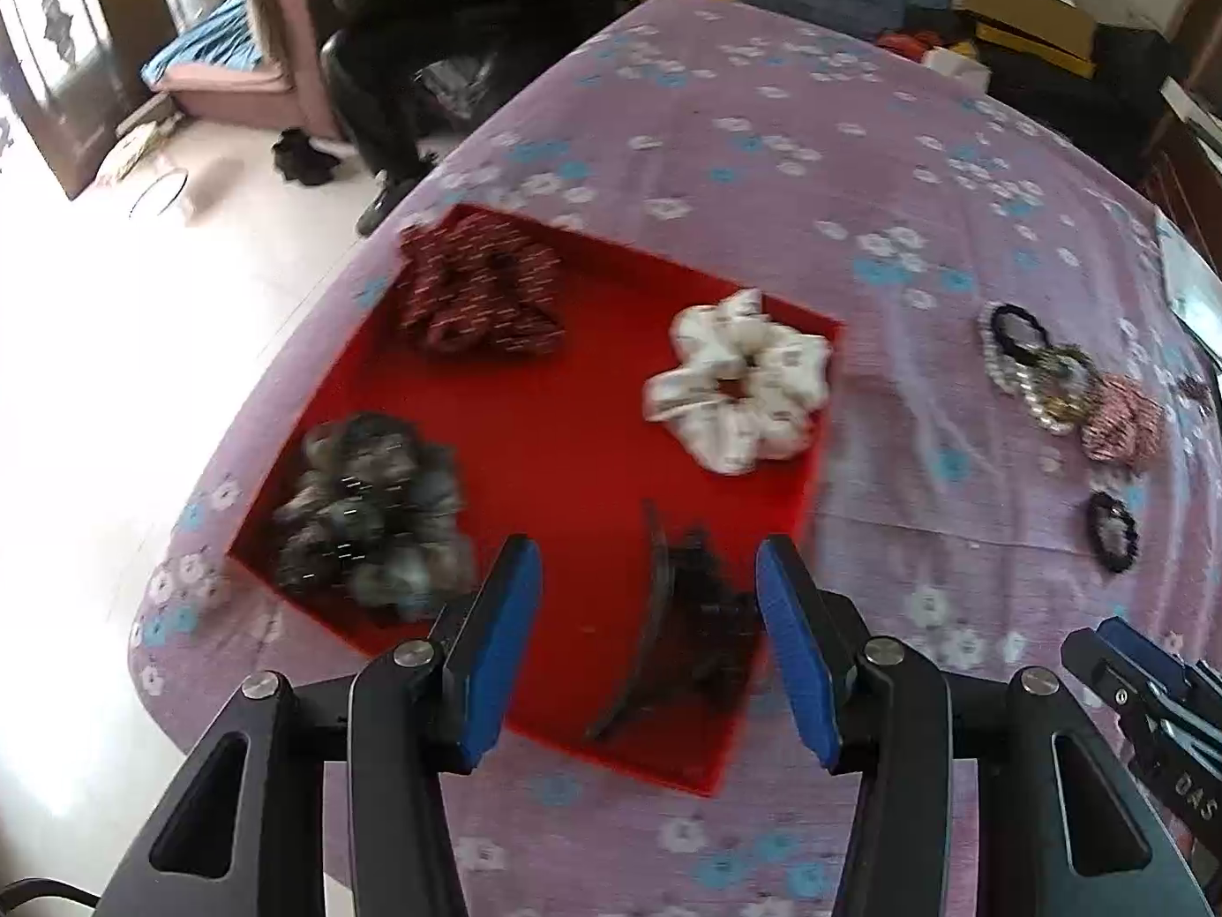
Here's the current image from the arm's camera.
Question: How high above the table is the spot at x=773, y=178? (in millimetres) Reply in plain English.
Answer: Its height is 0 mm.

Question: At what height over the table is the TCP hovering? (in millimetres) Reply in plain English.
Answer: The drop is 116 mm.

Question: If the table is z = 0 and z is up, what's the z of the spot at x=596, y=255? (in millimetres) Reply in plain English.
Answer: It's 22 mm up.

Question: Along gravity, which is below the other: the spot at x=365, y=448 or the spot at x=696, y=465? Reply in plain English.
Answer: The spot at x=696, y=465 is lower.

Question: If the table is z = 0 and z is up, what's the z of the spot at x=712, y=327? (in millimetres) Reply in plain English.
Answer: Its height is 32 mm.

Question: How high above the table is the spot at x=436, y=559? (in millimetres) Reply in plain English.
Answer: Its height is 24 mm.

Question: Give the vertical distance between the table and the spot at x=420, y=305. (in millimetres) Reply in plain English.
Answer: Its height is 35 mm.

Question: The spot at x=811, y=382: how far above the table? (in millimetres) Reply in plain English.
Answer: It's 34 mm up.

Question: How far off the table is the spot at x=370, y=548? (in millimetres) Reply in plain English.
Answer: Its height is 38 mm.

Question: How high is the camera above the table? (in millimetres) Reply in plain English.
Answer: The camera is at 248 mm.

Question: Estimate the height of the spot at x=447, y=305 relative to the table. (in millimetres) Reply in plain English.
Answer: Its height is 35 mm.

